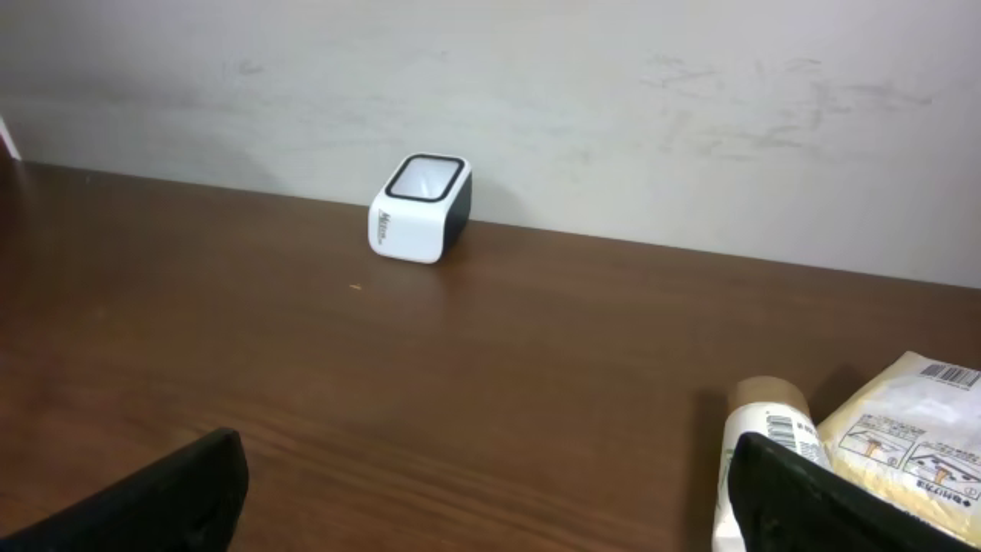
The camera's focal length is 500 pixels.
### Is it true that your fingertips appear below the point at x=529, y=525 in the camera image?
No.

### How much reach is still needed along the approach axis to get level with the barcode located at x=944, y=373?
18.4cm more.

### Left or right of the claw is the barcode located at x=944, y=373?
Right, judging by the image.

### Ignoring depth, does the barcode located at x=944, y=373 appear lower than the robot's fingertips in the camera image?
No.

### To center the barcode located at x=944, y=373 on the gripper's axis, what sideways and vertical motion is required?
It's 28.5cm right and 11.2cm down in the gripper's frame.

